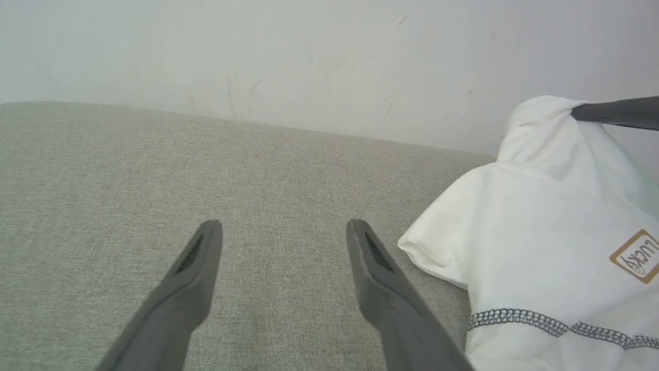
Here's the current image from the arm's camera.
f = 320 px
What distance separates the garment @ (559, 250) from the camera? About 0.194 m from the camera.
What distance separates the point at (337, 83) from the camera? About 0.510 m from the camera.
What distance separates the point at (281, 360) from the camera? About 0.150 m from the camera.
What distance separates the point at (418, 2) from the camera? About 0.455 m from the camera.
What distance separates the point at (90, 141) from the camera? About 0.264 m from the camera.
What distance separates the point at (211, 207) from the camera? About 0.222 m from the camera.
